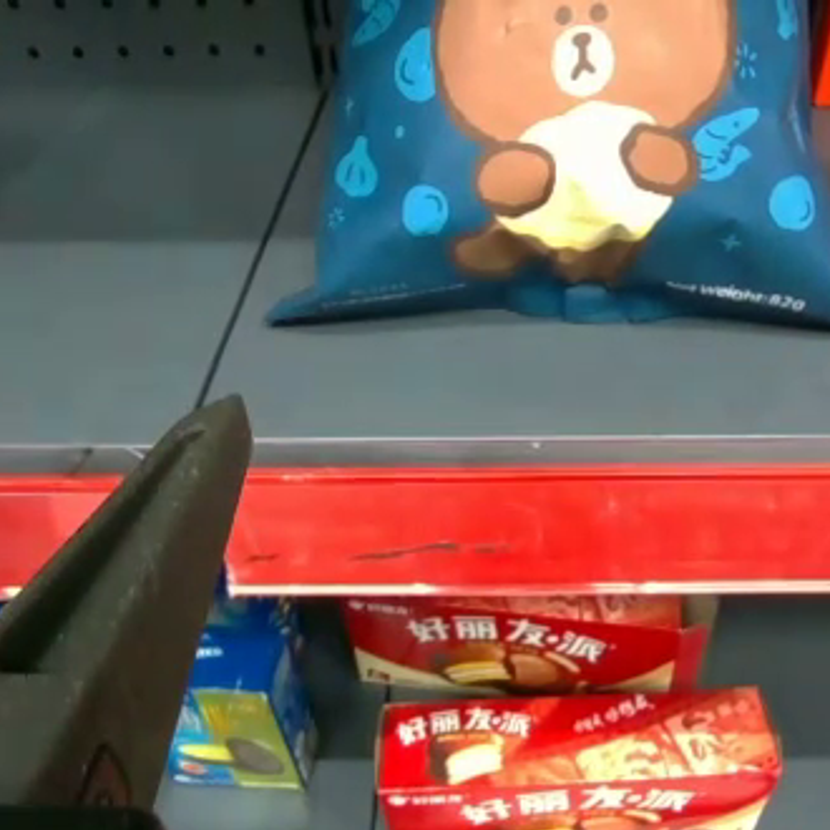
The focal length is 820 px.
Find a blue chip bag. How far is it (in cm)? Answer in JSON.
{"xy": [579, 177], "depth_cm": 23.7}
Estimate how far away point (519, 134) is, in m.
0.235
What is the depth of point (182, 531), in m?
0.096
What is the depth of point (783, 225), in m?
0.245
